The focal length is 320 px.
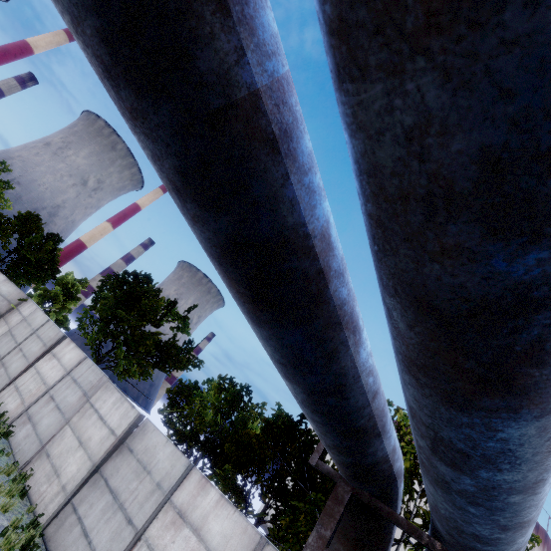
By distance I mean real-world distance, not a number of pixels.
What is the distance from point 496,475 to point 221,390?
18.6 m

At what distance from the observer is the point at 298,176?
1088 millimetres

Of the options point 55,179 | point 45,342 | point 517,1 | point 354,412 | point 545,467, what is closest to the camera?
point 517,1

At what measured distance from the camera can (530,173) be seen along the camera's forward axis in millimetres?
442

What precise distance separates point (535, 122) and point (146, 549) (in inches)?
430

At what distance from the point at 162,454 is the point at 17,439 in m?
7.00

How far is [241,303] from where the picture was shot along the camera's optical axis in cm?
144

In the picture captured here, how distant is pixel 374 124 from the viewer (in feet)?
1.74

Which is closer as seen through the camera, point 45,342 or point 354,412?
point 354,412

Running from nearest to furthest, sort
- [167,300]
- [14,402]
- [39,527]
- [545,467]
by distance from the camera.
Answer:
[545,467] < [39,527] < [14,402] < [167,300]

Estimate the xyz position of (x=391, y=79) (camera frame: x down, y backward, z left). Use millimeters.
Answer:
(-293, -458, -172)

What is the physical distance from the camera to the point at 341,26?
481mm

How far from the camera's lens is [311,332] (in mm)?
1453

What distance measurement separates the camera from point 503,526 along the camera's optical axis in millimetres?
1472

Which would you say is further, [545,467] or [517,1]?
[545,467]

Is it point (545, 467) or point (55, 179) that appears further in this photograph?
point (55, 179)

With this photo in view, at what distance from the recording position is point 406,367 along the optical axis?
1050 millimetres

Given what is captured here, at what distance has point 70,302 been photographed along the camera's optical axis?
24240mm

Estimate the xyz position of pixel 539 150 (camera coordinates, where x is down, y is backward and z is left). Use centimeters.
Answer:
(-17, -42, -36)

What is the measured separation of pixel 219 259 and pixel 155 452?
10876mm

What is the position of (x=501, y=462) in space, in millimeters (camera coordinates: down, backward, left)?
(616, -1054, -749)

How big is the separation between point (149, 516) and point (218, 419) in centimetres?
1214

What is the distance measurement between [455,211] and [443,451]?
3.54 ft
